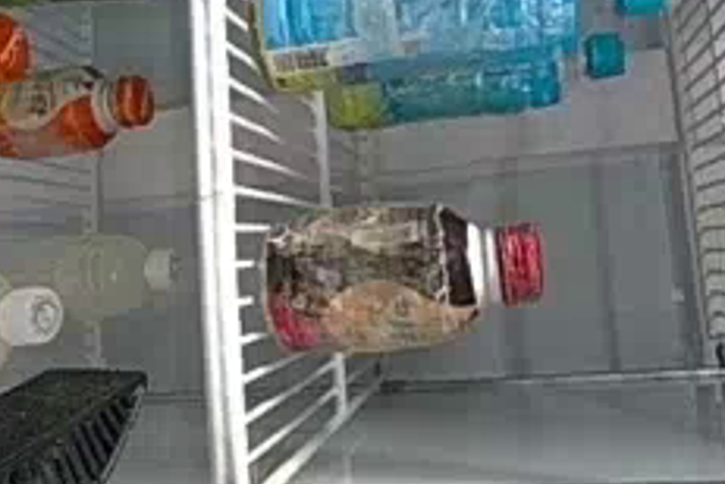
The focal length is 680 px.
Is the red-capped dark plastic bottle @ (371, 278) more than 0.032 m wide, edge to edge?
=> yes
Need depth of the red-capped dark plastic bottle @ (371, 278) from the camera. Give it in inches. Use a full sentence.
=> Seen from the camera, the red-capped dark plastic bottle @ (371, 278) lies at a depth of 12.0 in.
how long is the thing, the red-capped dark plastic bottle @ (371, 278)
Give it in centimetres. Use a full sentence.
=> From one end to the other, the red-capped dark plastic bottle @ (371, 278) is roughly 12.6 cm.
